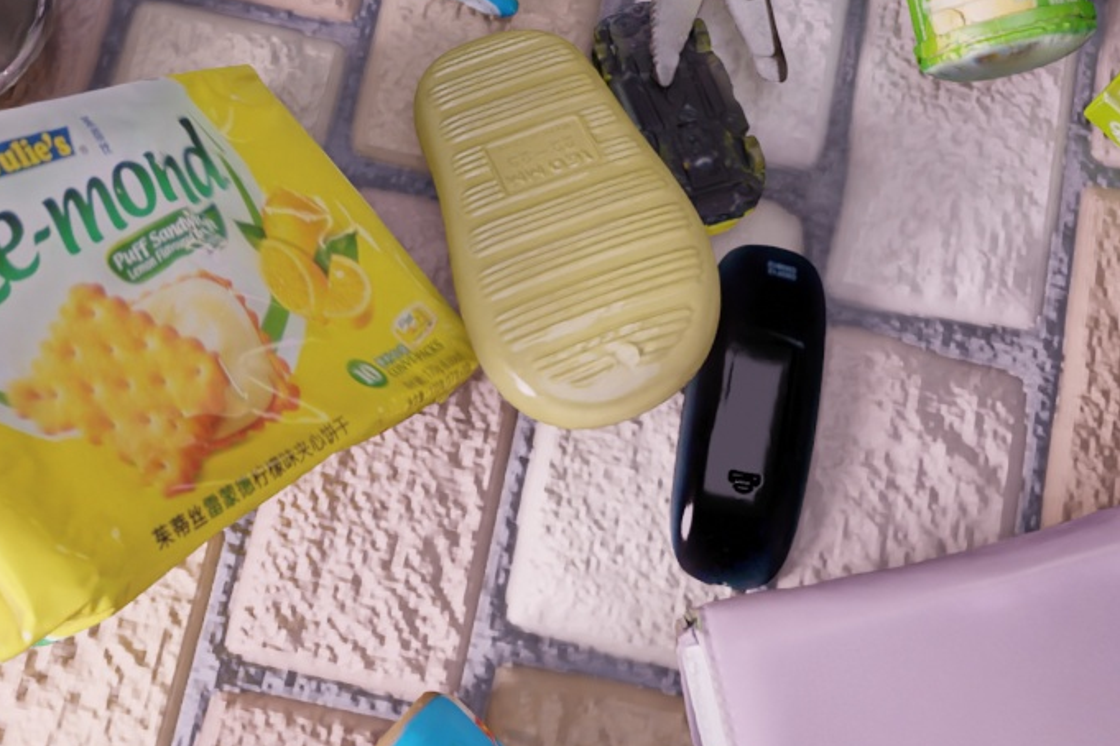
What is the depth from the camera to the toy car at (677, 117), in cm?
60.9
